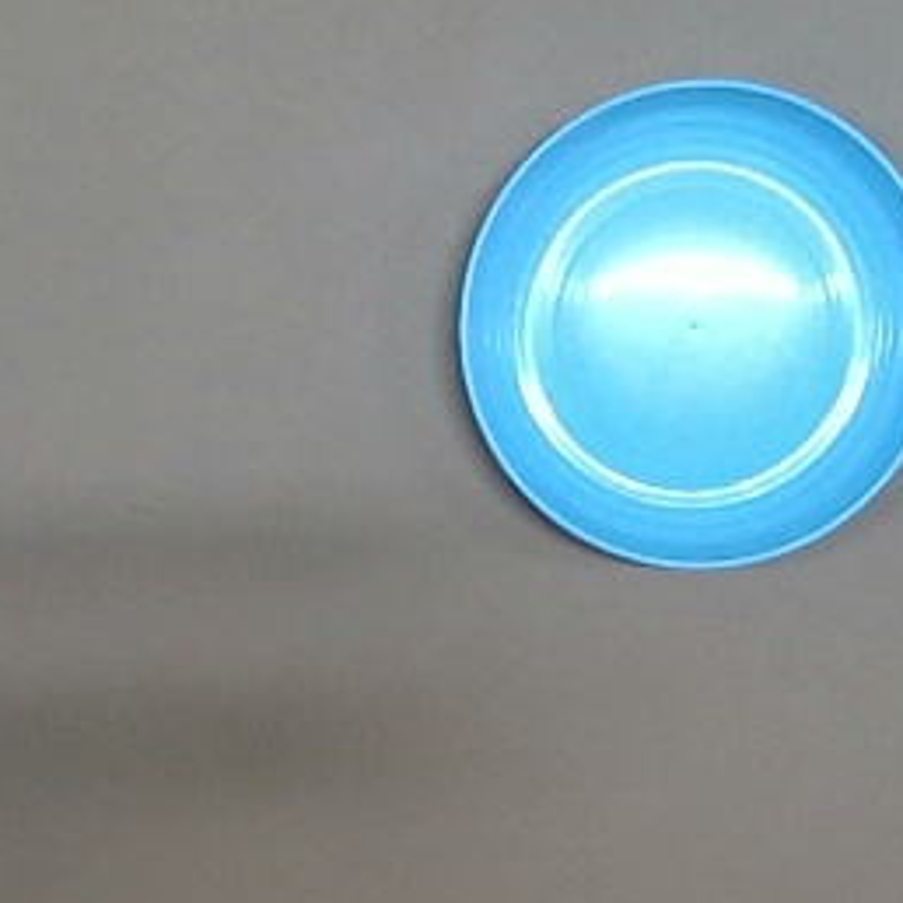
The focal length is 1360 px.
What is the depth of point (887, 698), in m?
0.587
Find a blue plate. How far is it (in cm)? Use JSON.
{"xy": [708, 278], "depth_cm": 56.4}
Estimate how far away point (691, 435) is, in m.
0.571
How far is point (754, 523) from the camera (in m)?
0.567
